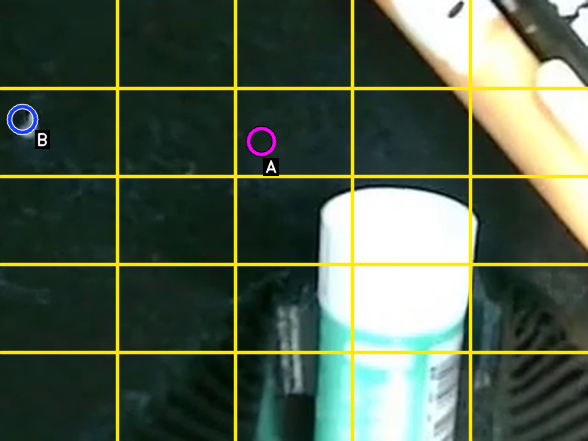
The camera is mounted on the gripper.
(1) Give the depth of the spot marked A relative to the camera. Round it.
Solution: 12 centimetres
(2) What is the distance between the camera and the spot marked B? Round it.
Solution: 13 centimetres
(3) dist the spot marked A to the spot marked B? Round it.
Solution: 4 centimetres
